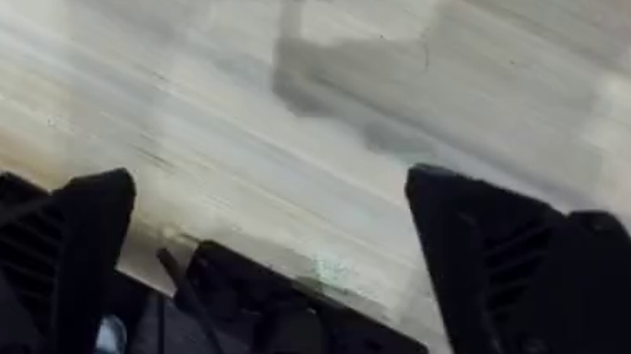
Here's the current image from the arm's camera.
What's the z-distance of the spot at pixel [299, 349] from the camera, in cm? Depth: 42.5 centimetres.
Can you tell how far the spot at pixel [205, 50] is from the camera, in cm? That's 40.5 centimetres.
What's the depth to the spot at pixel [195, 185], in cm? Looks like 45.1 centimetres.
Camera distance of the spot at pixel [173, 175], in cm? Its depth is about 45.0 centimetres.
